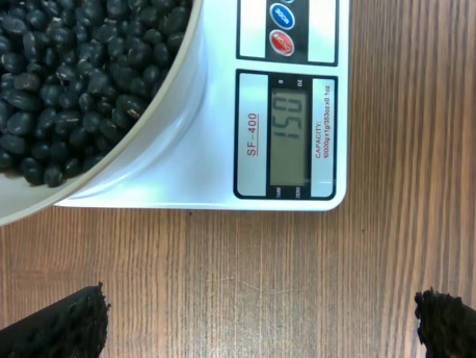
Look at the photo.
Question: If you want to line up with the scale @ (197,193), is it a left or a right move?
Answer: left

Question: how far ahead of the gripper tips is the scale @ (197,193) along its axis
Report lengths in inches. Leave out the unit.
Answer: 3

